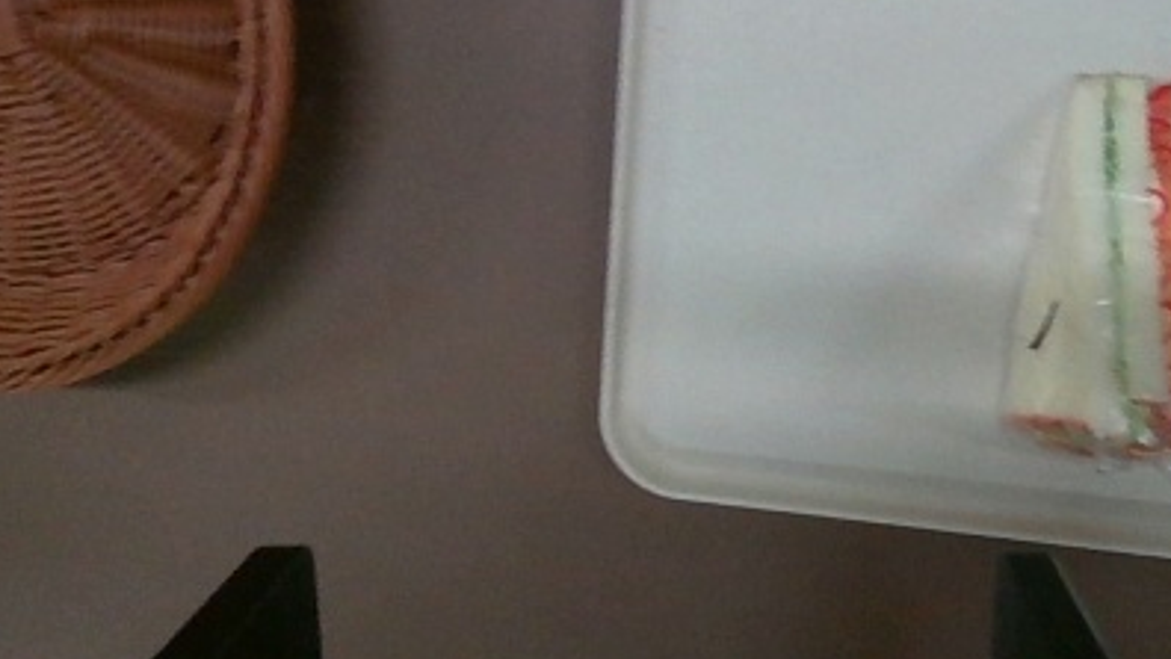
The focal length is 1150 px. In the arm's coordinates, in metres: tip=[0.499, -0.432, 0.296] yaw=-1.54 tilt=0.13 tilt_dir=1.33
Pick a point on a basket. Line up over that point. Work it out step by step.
Basket: pixel (48, 33)
Spot straight below the gripper: (807, 229)
Gap right in the image ≈ -0.311 m
Gap up in the image ≈ 0.081 m
Image right, in the arm's axes = (cos(yaw), sin(yaw)) = (cos(-1.54), sin(-1.54)) = (0.031, -1.000)
Image up, in the arm's axes = (-sin(yaw), cos(yaw)) = (1.000, 0.031)
Move = gap right × image right + gap up × image up = -0.311 × (0.031, -1.000) + 0.081 × (1.000, 0.031) = (0.071, 0.314) m
New position = tip + move = (0.499, -0.432) + (0.071, 0.314) = (0.570, -0.118) m
Distance to move = √(0.071² + 0.314²) = 0.322 m
Lined up before moving (within 0.02 m)? 0.322 ≥ 0.02, so no
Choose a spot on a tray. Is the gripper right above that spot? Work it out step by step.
Tray: pixel (864, 19)
Spot straight below the gripper: (807, 229)
Gap right in the image ≈ 0.022 m
Gap up in the image ≈ 0.082 m
Image right, in the arm's axes = (cos(yaw), sin(yaw)) = (cos(-1.54), sin(-1.54)) = (0.031, -1.000)
Image up, in the arm's axes = (-sin(yaw), cos(yaw)) = (1.000, 0.031)
Move = gap right × image right + gap up × image up = 0.022 × (0.031, -1.000) + 0.082 × (1.000, 0.031) = (0.083, -0.019) m
New position = tip + move = (0.499, -0.432) + (0.083, -0.019) = (0.582, -0.451) m
Distance to move = √(0.083² + (-0.019)²) = 0.085 m
Lined up (within 0.02 m)? 0.085 ≥ 0.02, so no
